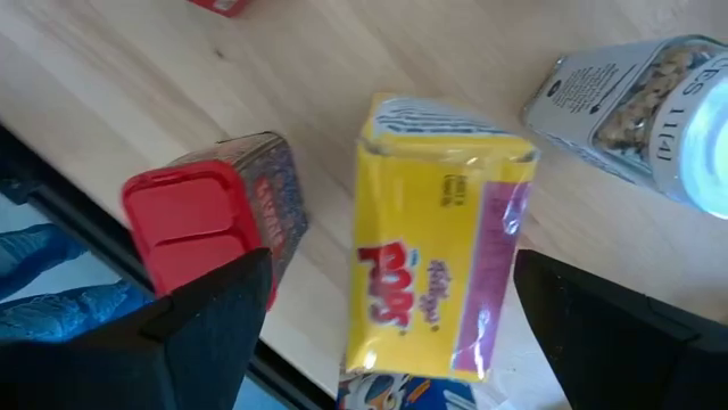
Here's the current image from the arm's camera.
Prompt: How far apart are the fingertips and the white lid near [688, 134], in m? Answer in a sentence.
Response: The white lid near [688, 134] is located 0.082 m from the end effector's fingertips.

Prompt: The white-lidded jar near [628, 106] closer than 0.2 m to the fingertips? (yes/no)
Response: yes

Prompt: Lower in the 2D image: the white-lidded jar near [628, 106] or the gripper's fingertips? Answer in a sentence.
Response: The gripper's fingertips are lower in the 2D image.

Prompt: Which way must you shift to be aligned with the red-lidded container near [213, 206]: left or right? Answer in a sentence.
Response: From the hand's current position, the red-lidded container near [213, 206] is to the left.

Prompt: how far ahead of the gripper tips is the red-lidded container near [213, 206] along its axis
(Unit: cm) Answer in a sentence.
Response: Counting only the direction the gripper points, the red-lidded container near [213, 206] is ahead of the jaw tips by 3.0 cm.

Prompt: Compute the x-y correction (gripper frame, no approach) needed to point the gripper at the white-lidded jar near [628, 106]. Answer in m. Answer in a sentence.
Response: The gripper should go 0.073 m to the right and 0.043 m up.

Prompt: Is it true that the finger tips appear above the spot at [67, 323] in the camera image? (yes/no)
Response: Yes.

